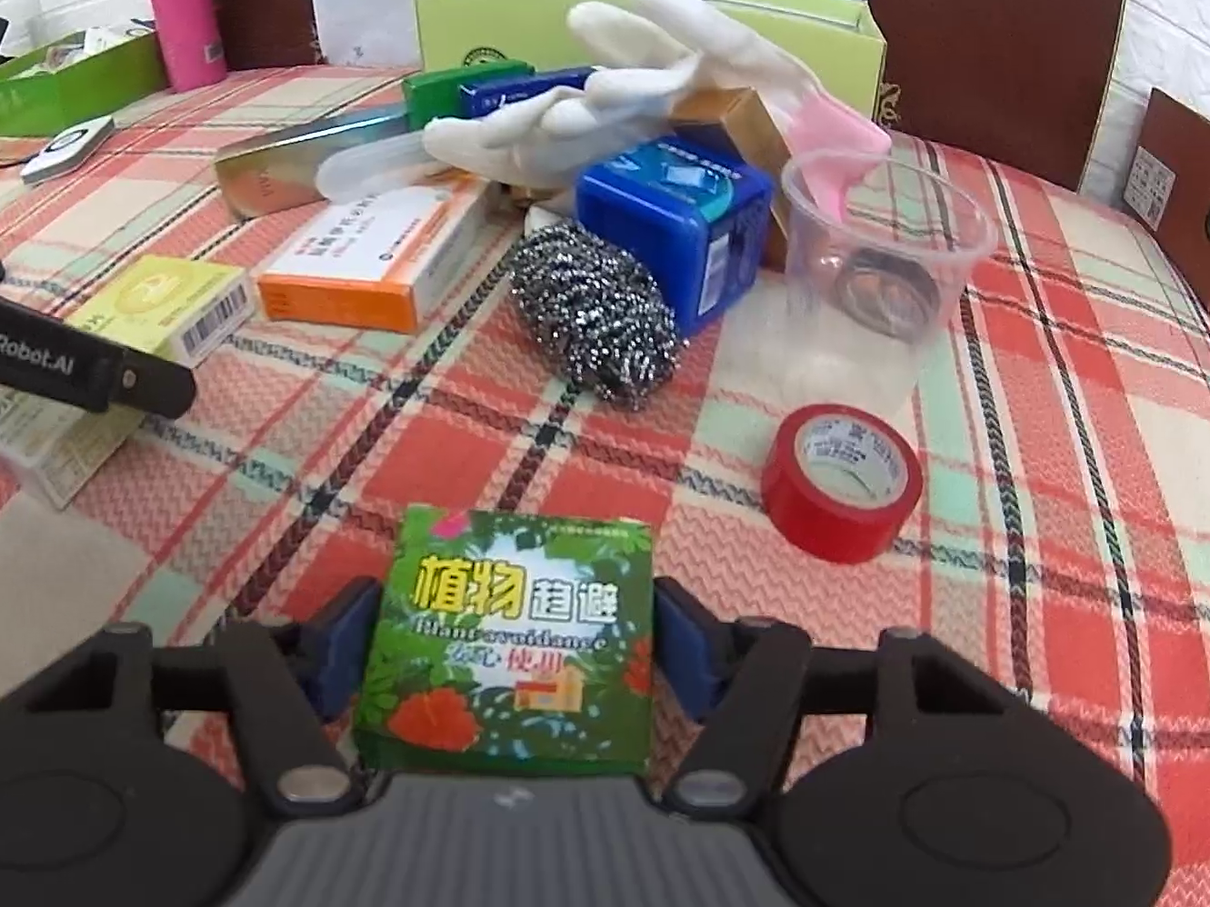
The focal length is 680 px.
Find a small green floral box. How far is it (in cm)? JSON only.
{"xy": [511, 639], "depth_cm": 12.0}
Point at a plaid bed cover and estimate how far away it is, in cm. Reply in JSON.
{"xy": [1066, 549], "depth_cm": 16.2}
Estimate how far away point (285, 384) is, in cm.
22.5
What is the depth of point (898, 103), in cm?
41.0
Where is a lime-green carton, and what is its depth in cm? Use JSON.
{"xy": [501, 11], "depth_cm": 34.3}
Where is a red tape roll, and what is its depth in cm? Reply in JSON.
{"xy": [835, 454], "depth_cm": 19.4}
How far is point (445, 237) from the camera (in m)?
0.26
